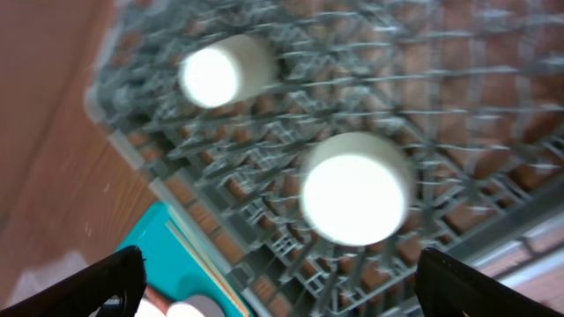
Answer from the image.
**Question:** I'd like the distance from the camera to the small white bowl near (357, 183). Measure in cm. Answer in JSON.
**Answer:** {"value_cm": 25.6}

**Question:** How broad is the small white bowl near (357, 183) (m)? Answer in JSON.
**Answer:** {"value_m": 0.099}

